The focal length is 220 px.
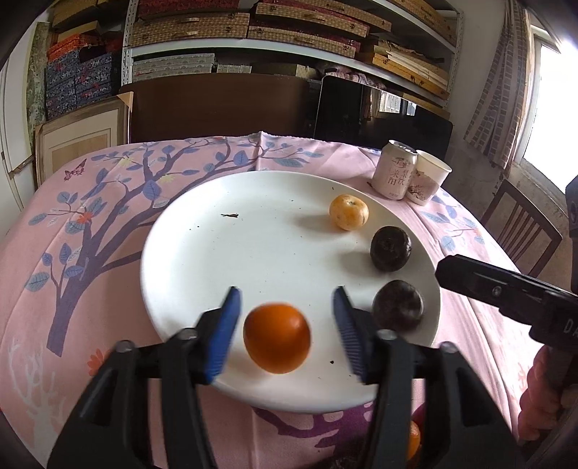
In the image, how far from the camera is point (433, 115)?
94.5 centimetres

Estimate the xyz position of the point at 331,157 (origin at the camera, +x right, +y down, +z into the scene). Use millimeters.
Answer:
(91, -162, 422)

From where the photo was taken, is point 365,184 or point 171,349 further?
point 365,184

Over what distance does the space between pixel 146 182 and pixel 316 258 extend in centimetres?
25.6

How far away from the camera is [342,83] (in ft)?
2.624

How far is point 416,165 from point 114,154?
551 millimetres

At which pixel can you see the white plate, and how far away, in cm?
(202, 252), 18.8 cm

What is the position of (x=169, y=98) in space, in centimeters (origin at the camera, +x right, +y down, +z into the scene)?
(-51.0, -61.1, 73.7)

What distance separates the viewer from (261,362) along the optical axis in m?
0.098

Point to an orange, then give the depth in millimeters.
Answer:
(276, 337), 94 millimeters

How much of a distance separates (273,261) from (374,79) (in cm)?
133.8

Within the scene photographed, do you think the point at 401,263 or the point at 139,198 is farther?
the point at 139,198

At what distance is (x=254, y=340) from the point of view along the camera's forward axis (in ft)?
0.316

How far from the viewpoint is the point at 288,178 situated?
27.1 cm

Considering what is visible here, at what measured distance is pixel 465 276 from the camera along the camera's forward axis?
0.294ft

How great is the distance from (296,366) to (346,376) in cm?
4.5

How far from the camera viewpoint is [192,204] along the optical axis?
0.208 metres

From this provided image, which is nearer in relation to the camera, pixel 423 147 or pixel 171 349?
pixel 171 349

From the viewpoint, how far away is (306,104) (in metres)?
0.914
